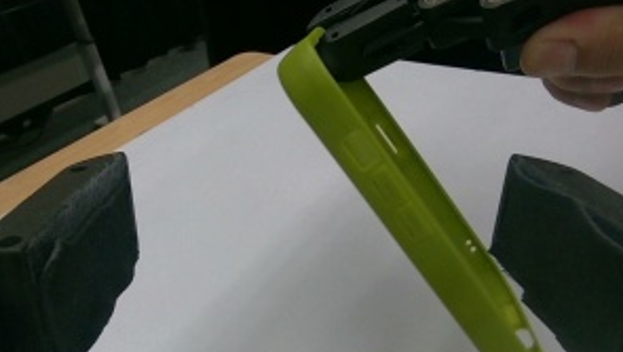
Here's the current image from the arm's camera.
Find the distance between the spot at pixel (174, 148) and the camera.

Its depth is about 0.445m.

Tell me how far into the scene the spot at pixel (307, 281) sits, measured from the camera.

About 0.289m.

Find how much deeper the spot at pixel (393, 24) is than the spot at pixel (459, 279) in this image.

The spot at pixel (393, 24) is farther by 0.029m.

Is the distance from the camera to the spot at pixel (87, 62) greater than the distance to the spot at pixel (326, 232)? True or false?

True

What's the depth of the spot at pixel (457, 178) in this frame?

It's about 0.369m away.

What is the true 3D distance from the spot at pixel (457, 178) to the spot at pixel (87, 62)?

1.686m or so.

